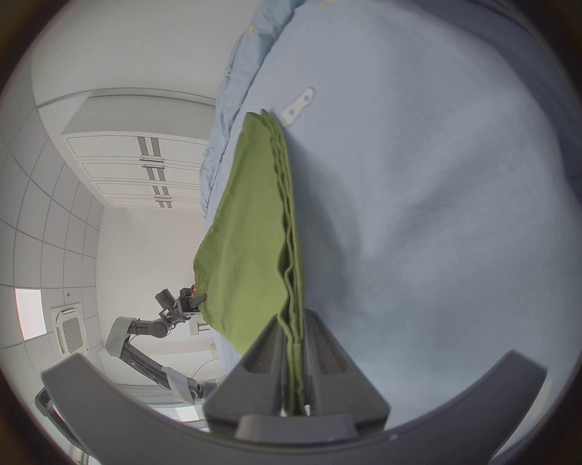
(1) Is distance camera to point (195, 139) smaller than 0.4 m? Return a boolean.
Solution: false
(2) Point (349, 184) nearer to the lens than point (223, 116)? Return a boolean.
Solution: true
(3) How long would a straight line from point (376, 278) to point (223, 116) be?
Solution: Looks like 0.615 m.
